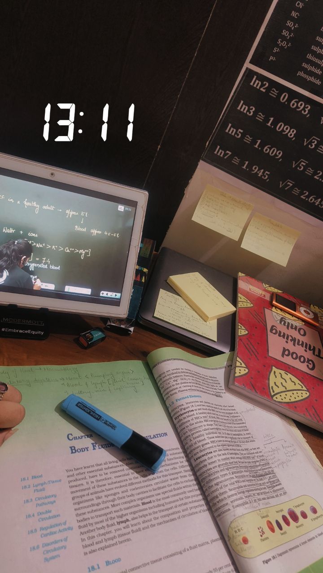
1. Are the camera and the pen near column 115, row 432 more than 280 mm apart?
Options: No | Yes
Yes
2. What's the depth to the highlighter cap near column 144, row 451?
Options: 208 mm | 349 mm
349 mm
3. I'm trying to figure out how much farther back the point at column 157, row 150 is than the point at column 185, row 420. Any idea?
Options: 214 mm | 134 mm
134 mm
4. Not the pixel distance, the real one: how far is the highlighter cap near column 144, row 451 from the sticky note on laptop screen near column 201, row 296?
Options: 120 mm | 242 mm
242 mm
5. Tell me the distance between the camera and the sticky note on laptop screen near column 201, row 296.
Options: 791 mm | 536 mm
536 mm
